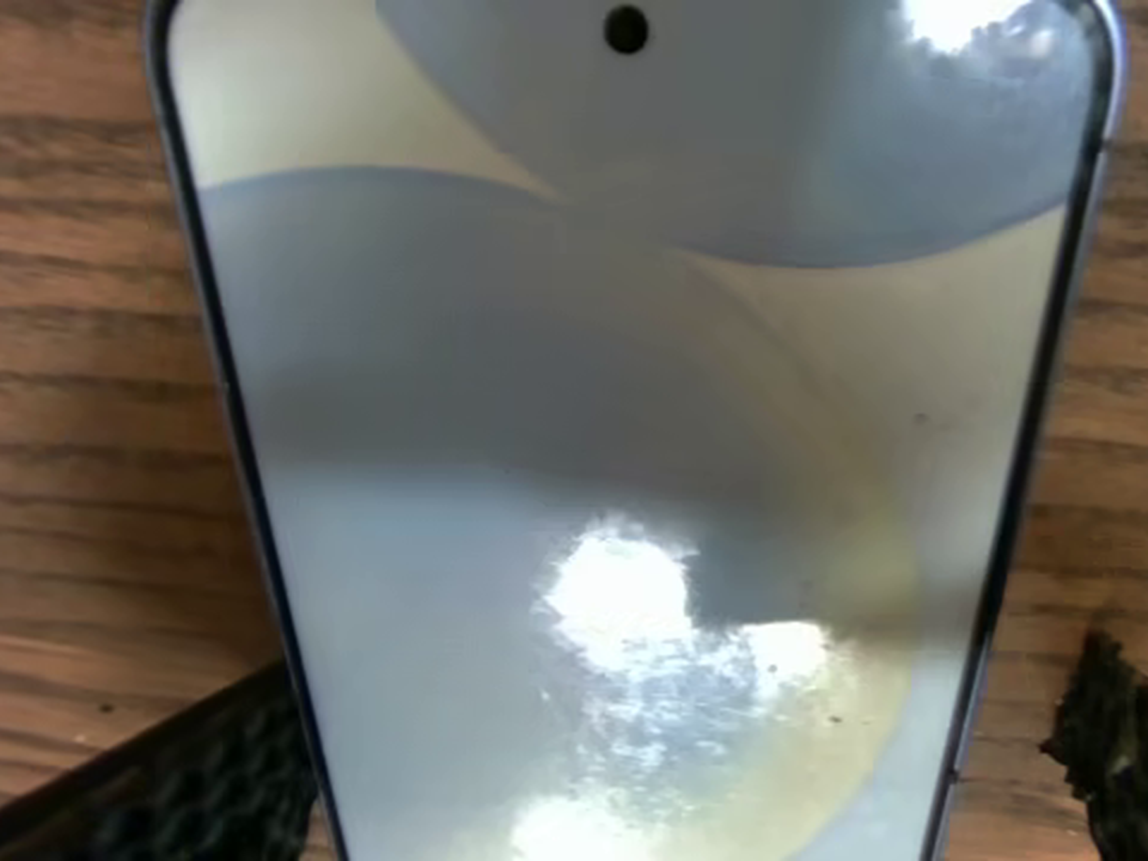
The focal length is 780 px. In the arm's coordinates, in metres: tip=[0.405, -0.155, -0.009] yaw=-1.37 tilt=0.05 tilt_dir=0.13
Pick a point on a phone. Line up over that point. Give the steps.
Phone: pixel (637, 254)
Where the gripper would land: (676, 706)
Gap right in the image ≈ -0.003 m
Gap up in the image ≈ 0.055 m
Image right, in the arm's axes = (cos(yaw), sin(yaw)) = (cos(-1.37), sin(-1.37)) = (0.199, -0.980)
Image up, in the arm's axes = (-sin(yaw), cos(yaw)) = (0.980, 0.199)
Move = gap right × image right + gap up × image up = -0.003 × (0.199, -0.980) + 0.055 × (0.980, 0.199) = (0.053, 0.014) m
Goal = tip + move = (0.405, -0.155) + (0.053, 0.014) = (0.458, -0.141) m
Length of the move = √(0.053² + 0.014²) = 0.055 m
Lined up to begin with (within 0.02 m)? 0.055 ≥ 0.02, so no
